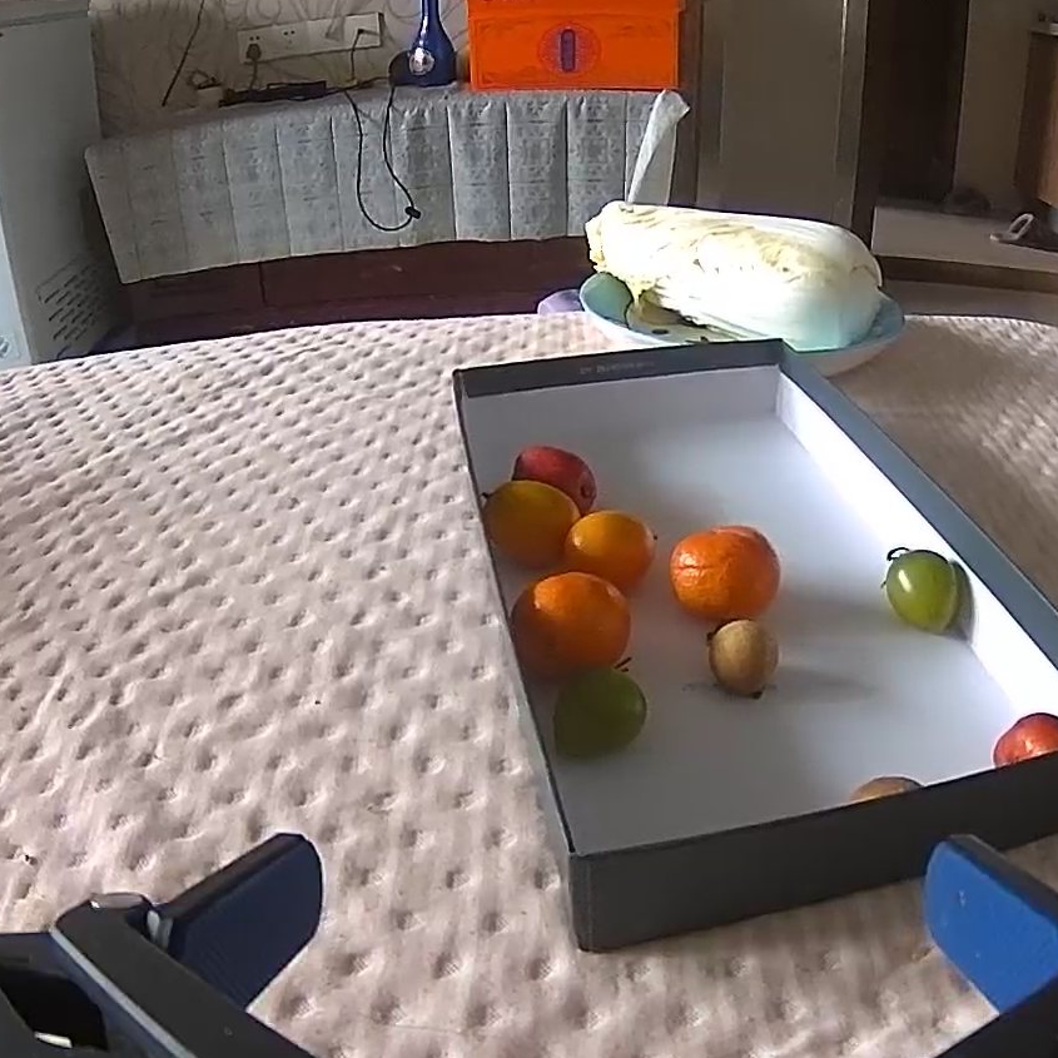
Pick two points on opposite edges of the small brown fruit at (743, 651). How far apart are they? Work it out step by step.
Real span ≈ 2.5 cm
Opposite edges: (743, 620), (743, 696)
Apparent span = 696 − 620 = 76 px
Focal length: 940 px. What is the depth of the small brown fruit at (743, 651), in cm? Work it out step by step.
Distance = focal length × real span ÷ apparent span = 940 × 2.5 ÷ 76 = 30.9 cm
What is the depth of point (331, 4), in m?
1.759
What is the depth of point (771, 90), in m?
1.940
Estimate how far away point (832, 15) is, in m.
1.833
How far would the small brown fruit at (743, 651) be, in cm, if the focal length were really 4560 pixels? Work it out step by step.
Distance = focal length × real span ÷ apparent span = 4560 × 2.5 ÷ 76 = 150.0 cm
